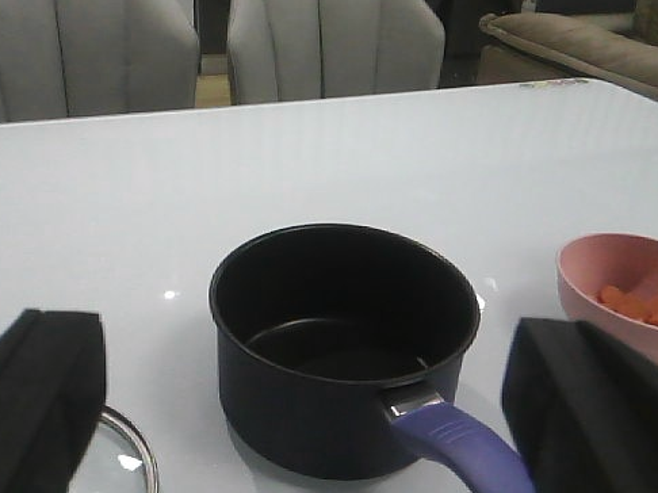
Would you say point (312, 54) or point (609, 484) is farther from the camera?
Point (312, 54)
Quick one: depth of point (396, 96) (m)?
~1.017 m
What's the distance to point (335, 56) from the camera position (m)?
~1.433 m
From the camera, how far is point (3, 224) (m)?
~0.628 m
